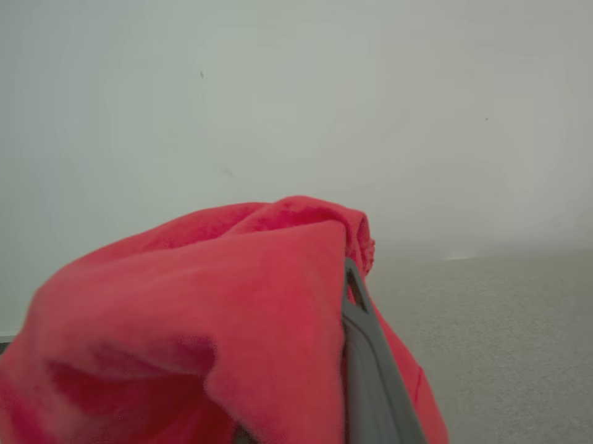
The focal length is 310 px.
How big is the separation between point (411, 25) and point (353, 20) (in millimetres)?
94

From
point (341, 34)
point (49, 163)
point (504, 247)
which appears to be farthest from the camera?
point (504, 247)

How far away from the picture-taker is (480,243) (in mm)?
675

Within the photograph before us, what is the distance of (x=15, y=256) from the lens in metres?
0.64

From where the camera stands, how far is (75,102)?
524 mm

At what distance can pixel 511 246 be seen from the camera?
0.68m

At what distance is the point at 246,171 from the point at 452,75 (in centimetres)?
40.4

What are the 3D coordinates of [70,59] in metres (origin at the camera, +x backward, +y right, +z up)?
(-0.499, -0.338, 0.243)

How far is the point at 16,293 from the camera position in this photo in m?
0.68

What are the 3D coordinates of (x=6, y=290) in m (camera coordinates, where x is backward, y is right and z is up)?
(-0.673, -0.608, -0.145)

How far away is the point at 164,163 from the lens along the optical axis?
1.878ft

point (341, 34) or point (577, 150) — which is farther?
point (577, 150)

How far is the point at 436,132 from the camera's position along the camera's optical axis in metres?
0.56

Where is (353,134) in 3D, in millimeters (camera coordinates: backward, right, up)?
(-559, 103, 159)

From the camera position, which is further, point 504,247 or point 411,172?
point 504,247

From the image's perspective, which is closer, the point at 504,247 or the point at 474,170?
the point at 474,170

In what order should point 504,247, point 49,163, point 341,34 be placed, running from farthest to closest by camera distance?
point 504,247 → point 49,163 → point 341,34

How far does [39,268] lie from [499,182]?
0.97m

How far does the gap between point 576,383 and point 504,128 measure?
48.6 cm

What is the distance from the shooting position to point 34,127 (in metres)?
0.54

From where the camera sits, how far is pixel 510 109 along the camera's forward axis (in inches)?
21.29

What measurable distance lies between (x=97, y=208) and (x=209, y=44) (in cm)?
35.7

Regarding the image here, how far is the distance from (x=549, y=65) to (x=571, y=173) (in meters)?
0.25
